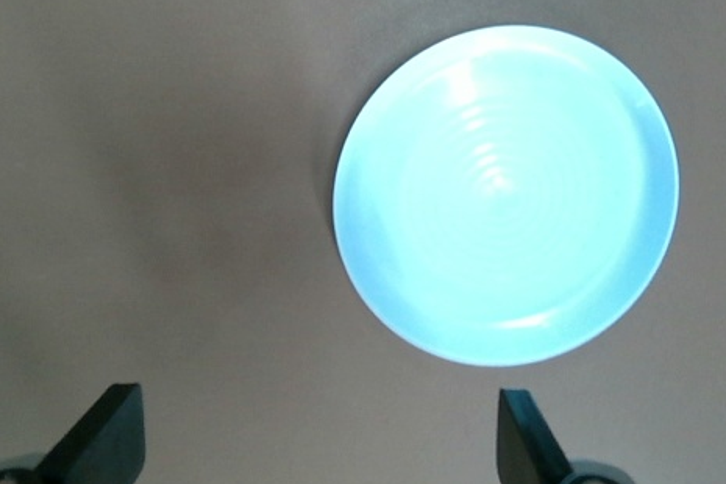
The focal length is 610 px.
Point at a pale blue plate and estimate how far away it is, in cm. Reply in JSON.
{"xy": [506, 177], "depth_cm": 33.2}
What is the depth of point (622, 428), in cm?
37.1
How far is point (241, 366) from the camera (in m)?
0.350
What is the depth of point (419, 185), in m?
0.331
